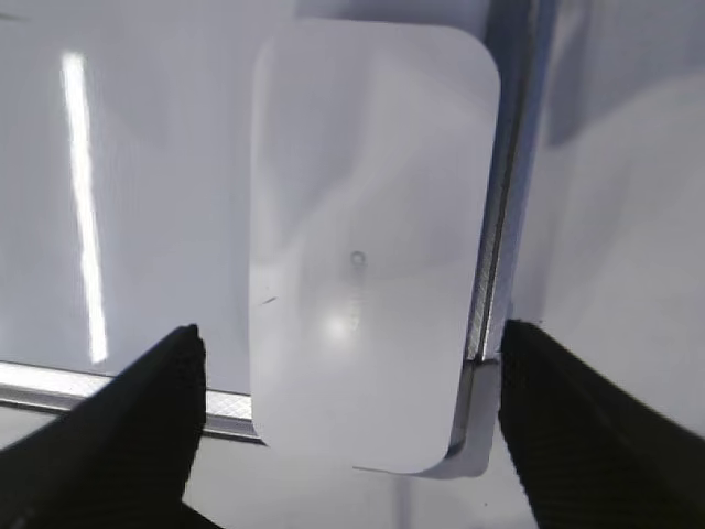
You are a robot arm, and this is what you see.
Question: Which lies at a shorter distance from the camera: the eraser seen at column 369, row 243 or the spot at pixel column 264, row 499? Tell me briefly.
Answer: Should be the eraser seen at column 369, row 243.

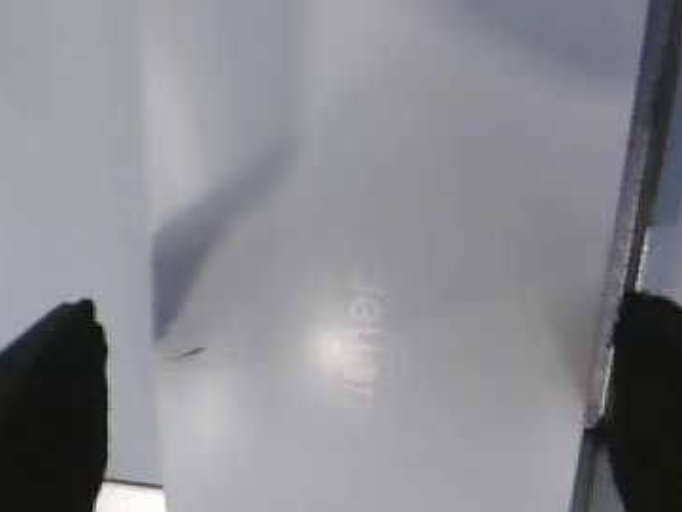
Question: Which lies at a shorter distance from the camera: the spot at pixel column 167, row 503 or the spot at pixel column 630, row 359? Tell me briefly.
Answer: Should be the spot at pixel column 630, row 359.

